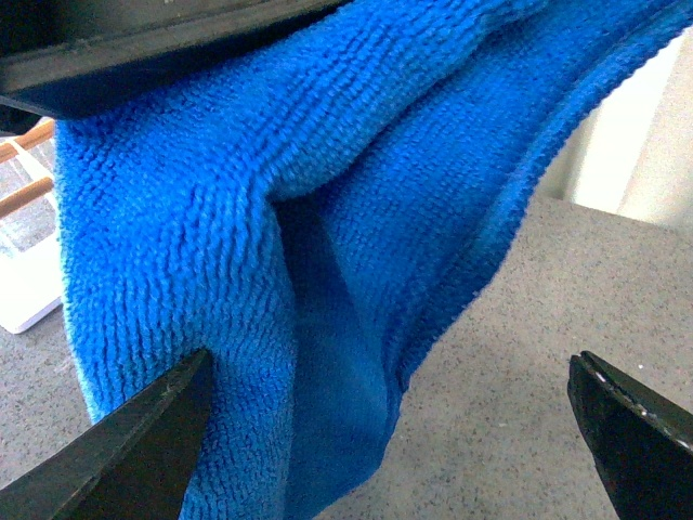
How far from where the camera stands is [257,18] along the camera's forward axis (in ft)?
0.274

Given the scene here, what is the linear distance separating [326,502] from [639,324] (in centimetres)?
33.0

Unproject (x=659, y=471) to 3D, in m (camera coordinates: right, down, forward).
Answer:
(0.054, 0.036, 0.074)

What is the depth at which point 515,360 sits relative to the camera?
0.348 meters

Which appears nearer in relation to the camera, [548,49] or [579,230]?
[548,49]

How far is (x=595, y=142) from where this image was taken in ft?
1.463

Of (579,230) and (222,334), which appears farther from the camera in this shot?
(579,230)

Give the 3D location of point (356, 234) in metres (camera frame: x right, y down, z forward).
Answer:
(0.002, -0.007, 0.100)

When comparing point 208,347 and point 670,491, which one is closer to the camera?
point 670,491

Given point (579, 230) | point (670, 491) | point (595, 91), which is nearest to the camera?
point (670, 491)

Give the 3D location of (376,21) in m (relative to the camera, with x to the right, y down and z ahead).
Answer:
(0.006, -0.048, 0.084)

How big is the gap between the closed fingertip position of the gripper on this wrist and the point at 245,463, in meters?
0.042

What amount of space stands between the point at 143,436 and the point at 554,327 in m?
0.363

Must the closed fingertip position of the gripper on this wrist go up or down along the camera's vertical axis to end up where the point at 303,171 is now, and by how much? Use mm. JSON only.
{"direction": "up", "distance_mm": 41}

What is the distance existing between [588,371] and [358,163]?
6.7 cm

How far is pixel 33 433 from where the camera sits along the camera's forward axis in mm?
348

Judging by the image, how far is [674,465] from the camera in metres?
0.071

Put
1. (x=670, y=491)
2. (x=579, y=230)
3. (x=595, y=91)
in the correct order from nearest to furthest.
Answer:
1. (x=670, y=491)
2. (x=595, y=91)
3. (x=579, y=230)

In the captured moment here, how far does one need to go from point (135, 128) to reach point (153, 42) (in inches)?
0.79

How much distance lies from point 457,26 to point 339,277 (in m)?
0.060

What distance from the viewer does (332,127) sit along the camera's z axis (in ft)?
0.279

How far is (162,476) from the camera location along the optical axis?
80 millimetres

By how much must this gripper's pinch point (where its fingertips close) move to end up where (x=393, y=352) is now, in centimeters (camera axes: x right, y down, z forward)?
(0.4, 0.0, 1.2)

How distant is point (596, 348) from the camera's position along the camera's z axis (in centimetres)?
34.8

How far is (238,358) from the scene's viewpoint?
98 millimetres

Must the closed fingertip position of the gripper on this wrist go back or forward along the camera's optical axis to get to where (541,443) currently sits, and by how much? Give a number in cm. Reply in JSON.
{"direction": "forward", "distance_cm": 19.8}
